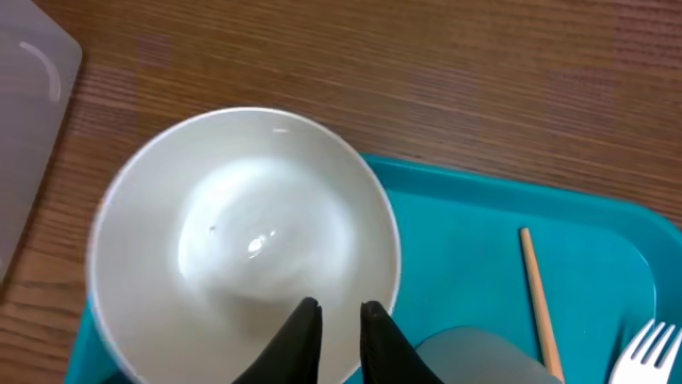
**How far forward of the tool tip is the white bowl @ column 240, row 245, along the tool axis?
(A) 7.4 cm
(B) 13.6 cm
(C) 25.2 cm
(D) 4.0 cm**
A

**By how much, and which way, is the teal tray @ column 469, row 245 off to the side of the gripper?
(A) 6.9 cm to the right
(B) 6.9 cm to the left**
A

**Question for the scene: gripper goes 20 cm ahead in its facing direction — is the teal tray @ column 469, row 245 still beyond it?
(A) No
(B) Yes**
A

**What's the left-right separation from the fingertips to the white bowl @ column 240, row 245?
(A) 5.0 cm to the right
(B) 5.0 cm to the left**
B

